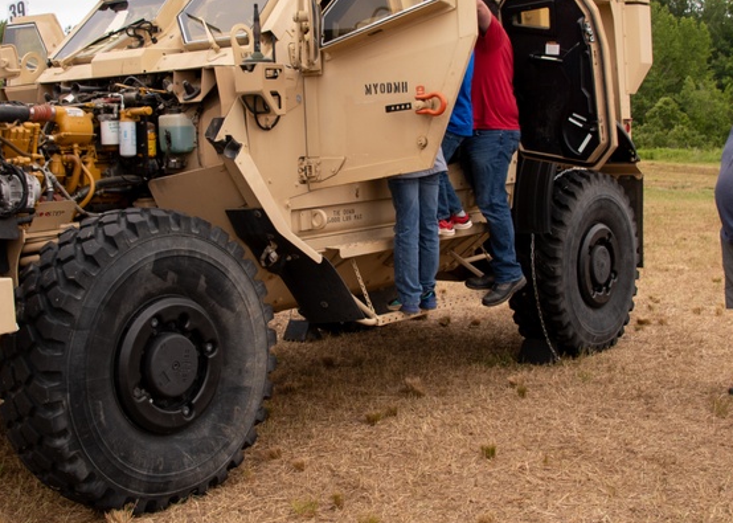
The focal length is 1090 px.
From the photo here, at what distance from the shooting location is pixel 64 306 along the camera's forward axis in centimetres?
436

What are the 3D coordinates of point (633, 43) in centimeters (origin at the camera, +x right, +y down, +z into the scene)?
(196, -161, 810)

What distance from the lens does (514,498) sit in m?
4.95

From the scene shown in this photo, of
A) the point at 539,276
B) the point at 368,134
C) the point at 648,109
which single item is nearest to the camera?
the point at 368,134

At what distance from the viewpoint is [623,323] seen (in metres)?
8.03

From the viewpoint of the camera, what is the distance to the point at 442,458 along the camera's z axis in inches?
218

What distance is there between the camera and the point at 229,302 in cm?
506

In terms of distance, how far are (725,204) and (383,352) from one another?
284cm

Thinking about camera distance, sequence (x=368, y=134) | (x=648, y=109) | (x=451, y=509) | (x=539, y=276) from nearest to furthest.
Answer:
(x=451, y=509) → (x=368, y=134) → (x=539, y=276) → (x=648, y=109)

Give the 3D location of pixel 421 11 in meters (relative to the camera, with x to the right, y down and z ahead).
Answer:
(0.29, -1.30, 5.64)

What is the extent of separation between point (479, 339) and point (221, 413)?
3.80 metres

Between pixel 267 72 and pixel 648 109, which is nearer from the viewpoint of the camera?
pixel 267 72

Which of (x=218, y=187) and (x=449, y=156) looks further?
(x=449, y=156)

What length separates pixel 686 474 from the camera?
205 inches

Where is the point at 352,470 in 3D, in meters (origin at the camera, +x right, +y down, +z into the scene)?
(-0.07, 1.02, 5.39)

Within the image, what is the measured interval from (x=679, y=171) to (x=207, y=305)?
2458cm

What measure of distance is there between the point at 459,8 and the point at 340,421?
2.40 m

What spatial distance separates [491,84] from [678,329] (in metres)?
3.01

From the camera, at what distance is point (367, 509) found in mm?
4871

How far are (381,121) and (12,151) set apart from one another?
1994 mm

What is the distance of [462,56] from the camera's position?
5.78m

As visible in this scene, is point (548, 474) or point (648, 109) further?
point (648, 109)

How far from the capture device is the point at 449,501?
4.95 metres
